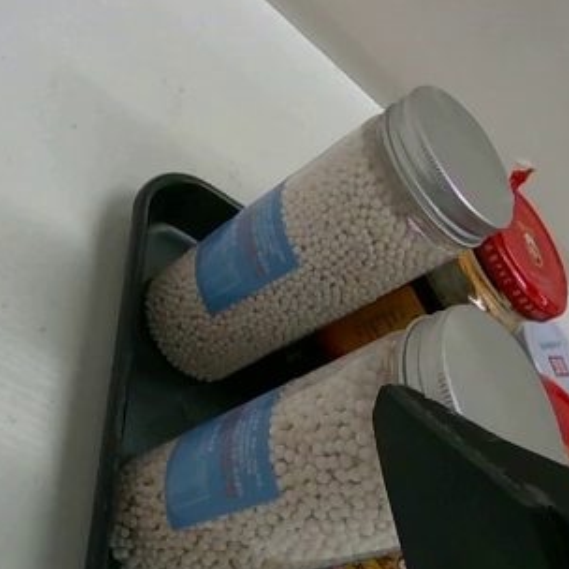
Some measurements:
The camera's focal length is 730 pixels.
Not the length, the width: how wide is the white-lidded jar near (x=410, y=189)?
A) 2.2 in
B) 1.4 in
A
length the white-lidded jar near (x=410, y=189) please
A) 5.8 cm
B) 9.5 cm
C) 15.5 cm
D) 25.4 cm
C
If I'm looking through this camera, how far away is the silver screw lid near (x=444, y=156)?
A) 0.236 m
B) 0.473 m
A
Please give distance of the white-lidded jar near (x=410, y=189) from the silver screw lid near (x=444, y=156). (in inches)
0.6 in
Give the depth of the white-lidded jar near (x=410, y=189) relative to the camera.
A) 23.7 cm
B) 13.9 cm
A
